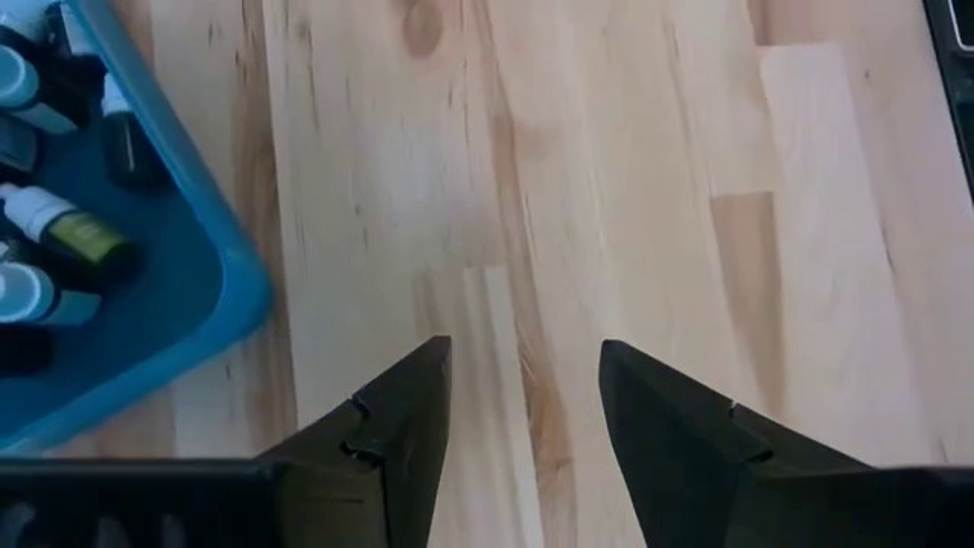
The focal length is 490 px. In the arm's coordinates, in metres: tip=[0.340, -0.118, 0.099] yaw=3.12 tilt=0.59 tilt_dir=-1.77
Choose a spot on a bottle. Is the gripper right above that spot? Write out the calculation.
Bottle: at (137, 169)
Where the gripper would land: (490, 378)
Offset right in the picture ≈ -0.136 m
Offset up in the picture ≈ 0.076 m
Picture right, in the arm's axes = (cos(yaw), sin(yaw)) = (cos(3.12), sin(3.12)) = (-1.000, 0.022)
Picture up, in the arm's axes = (-sin(yaw), cos(yaw)) = (-0.022, -1.000)
Move = offset right · picture right + offset up · picture up = -0.136 · (-1.000, 0.022) + 0.076 · (-0.022, -1.000) = (0.134, -0.079) m
New position = tip + move = (0.340, -0.118) + (0.134, -0.079) = (0.474, -0.197) m
Length of the move = √(0.134² + (-0.079)²) = 0.156 m
Lined up (within 0.02 m)? 0.156 ≥ 0.02, so no
